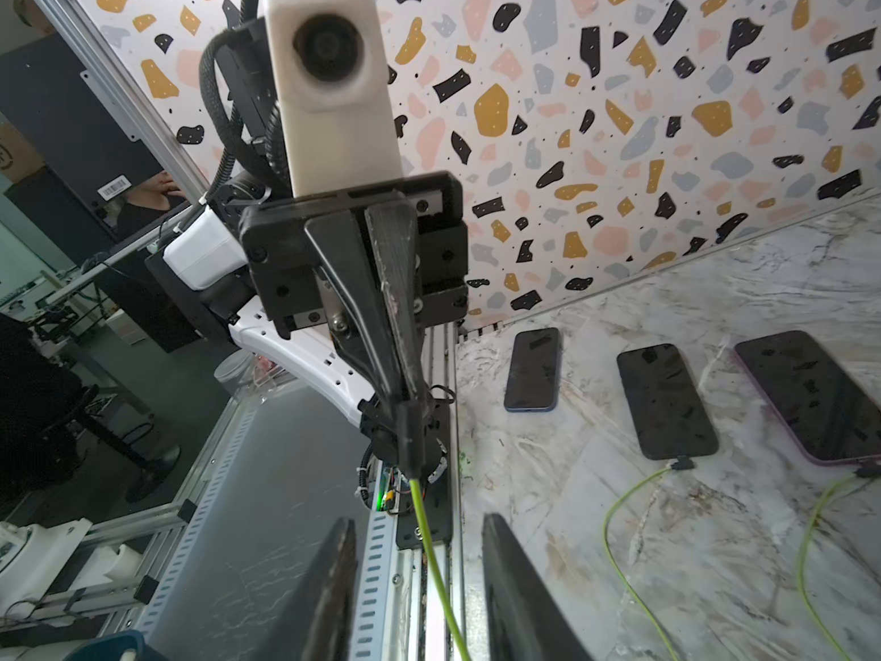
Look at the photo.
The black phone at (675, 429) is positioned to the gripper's right.
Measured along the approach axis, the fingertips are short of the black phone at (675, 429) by 26.0 cm.
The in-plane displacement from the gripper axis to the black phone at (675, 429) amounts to 27.5 cm right and 19.9 cm down.
